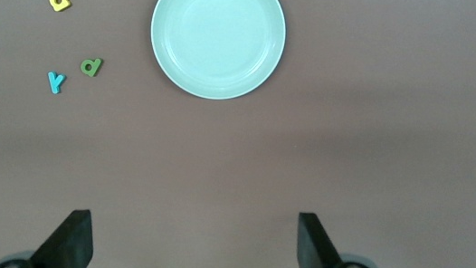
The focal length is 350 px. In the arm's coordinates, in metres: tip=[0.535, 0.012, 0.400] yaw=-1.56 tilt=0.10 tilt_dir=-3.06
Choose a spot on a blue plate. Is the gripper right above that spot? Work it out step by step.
Blue plate: at (217, 27)
Where the gripper would land: (210, 76)
Offset right in the picture ≈ 0.013 m
Offset up in the picture ≈ 0.076 m
Picture right, in the arm's axes = (cos(yaw), sin(yaw)) = (cos(-1.56), sin(-1.56)) = (0.011, -1.000)
Picture up, in the arm's axes = (-sin(yaw), cos(yaw)) = (1.000, 0.011)
Move = offset right × picture right + offset up × picture up = 0.013 × (0.011, -1.000) + 0.076 × (1.000, 0.011) = (0.076, -0.012) m
Goal = tip + move = (0.535, 0.012) + (0.076, -0.012) = (0.611, 0.000) m
Distance to move = √(0.076² + (-0.012)²) = 0.077 m
Lined up (within 0.02 m)? 0.077 ≥ 0.02, so no
